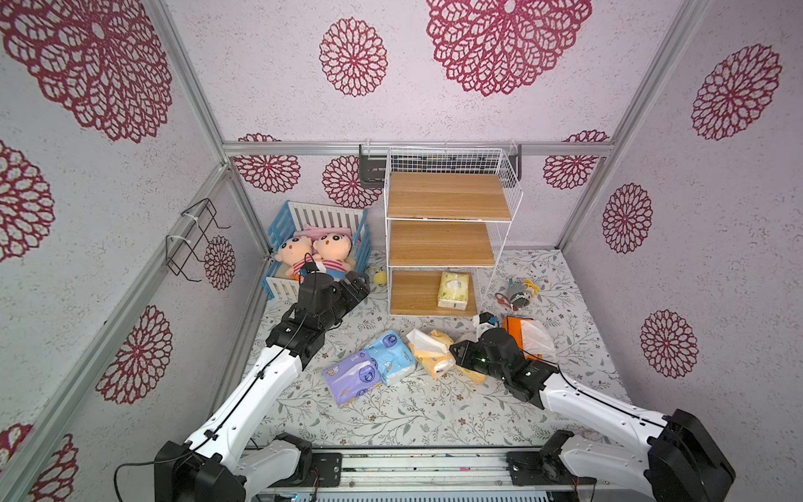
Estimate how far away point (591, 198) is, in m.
1.075
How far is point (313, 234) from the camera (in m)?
1.149
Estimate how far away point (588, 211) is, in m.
1.110
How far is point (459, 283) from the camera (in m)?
1.041
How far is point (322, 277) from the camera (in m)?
0.605
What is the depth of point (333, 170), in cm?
102.6
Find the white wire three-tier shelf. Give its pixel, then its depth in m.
(448, 211), 0.740 m
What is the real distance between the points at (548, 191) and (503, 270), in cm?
31.8
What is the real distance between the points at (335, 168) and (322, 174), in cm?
5.2
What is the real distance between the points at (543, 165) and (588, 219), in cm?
27.7
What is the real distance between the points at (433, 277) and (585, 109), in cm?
67.1
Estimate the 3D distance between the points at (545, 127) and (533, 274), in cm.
49.7
